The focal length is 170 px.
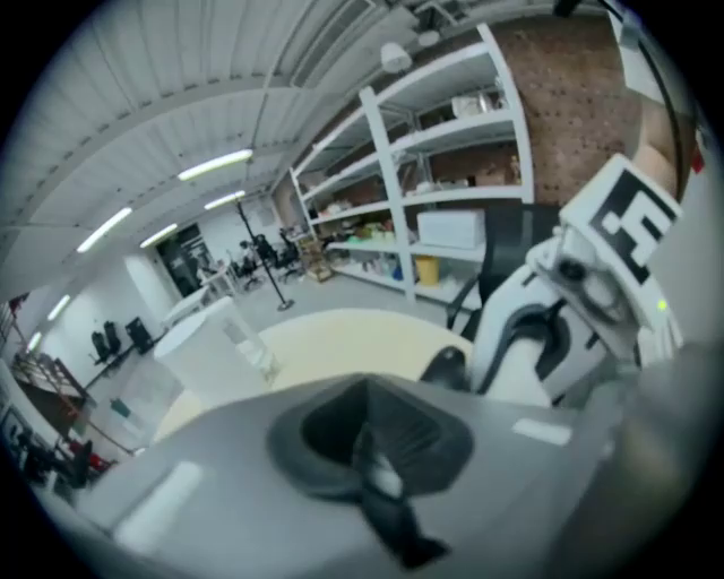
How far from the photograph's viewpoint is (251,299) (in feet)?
9.78

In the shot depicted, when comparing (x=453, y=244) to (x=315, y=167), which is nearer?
(x=453, y=244)

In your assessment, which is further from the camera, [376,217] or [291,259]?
[291,259]

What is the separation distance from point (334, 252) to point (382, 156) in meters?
1.90

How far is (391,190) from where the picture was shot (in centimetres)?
128.2

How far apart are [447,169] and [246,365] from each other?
1958 millimetres

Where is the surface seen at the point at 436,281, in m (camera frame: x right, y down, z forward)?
(0.707, -0.090, 1.600)

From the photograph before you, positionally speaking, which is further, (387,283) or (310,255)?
(310,255)

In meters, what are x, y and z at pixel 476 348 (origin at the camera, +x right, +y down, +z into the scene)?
(0.091, 0.048, 0.119)

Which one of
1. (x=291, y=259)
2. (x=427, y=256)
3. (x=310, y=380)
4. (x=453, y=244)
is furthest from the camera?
(x=291, y=259)

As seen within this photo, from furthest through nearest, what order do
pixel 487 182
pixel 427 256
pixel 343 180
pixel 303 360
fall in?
pixel 343 180
pixel 427 256
pixel 487 182
pixel 303 360

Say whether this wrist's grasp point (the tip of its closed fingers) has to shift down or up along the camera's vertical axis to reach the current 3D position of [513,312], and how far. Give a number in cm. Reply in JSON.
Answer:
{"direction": "up", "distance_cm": 3.6}

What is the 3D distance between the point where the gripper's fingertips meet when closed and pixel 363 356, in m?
0.31

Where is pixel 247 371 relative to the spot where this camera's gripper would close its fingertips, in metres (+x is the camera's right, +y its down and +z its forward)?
(-0.263, 0.124, 0.198)

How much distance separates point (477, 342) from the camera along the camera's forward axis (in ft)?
0.40

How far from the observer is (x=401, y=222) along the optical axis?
55.16 inches

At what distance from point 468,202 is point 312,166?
221.9 centimetres

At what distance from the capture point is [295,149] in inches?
111.78

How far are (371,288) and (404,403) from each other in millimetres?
2133

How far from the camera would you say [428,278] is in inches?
62.50

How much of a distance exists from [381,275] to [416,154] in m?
1.38

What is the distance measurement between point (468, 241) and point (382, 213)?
4.481ft

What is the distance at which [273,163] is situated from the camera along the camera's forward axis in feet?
11.18

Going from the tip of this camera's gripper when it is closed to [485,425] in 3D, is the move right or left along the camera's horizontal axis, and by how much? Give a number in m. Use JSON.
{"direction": "right", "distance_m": 0.033}

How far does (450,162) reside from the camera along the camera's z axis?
126.0 centimetres

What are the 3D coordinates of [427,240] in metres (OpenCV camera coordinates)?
(0.519, -0.413, 1.331)

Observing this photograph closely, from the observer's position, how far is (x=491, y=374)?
0.333ft
